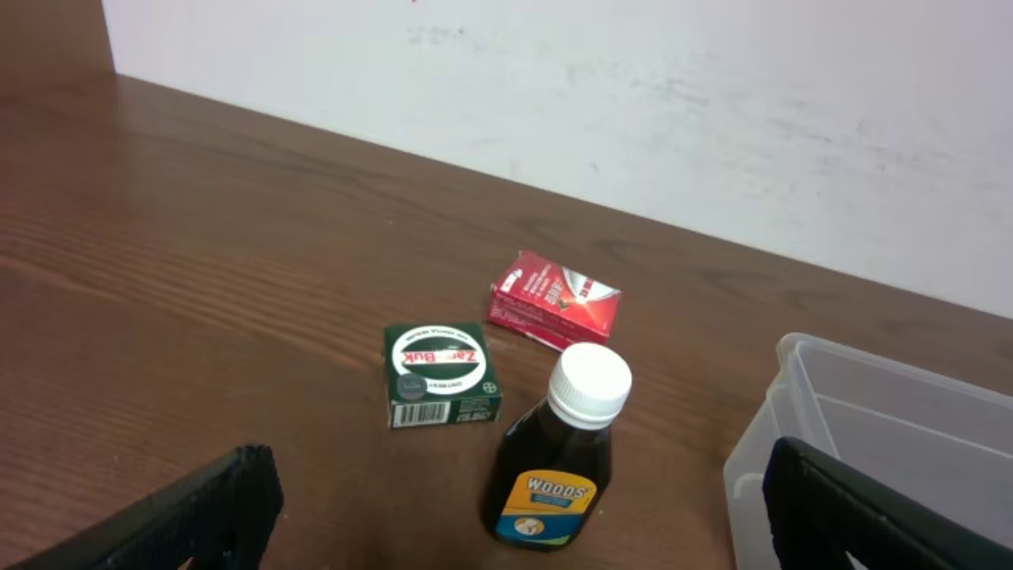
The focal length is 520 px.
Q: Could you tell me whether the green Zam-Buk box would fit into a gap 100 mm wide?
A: yes
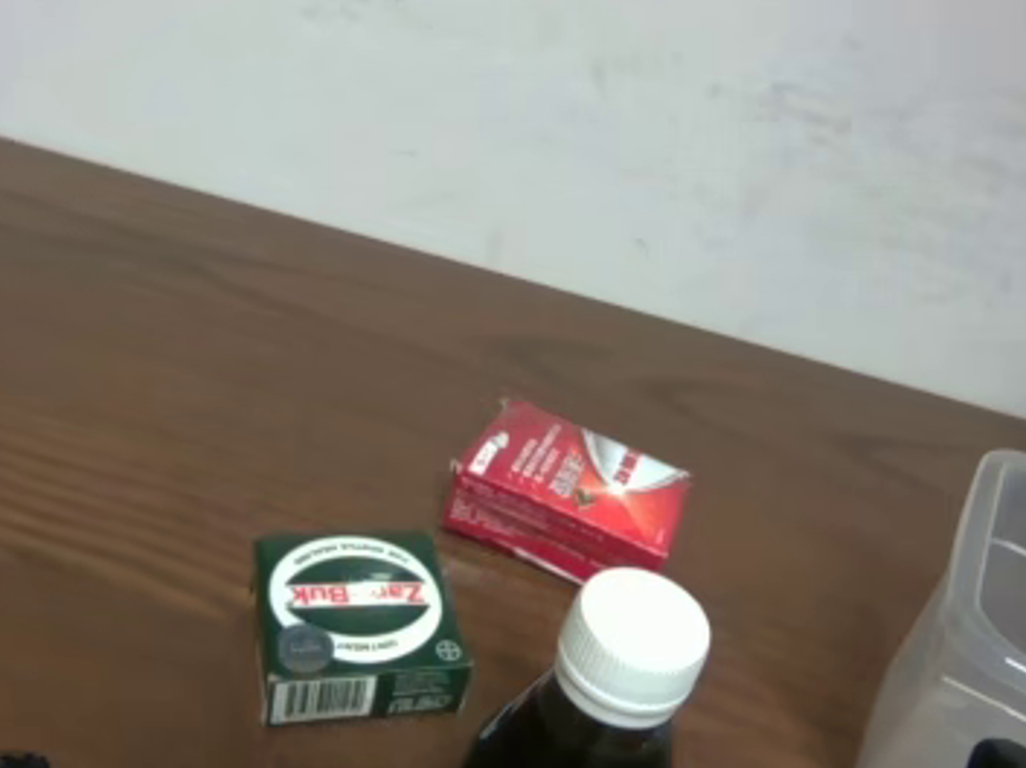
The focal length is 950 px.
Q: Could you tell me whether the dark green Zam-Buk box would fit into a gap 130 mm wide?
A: yes
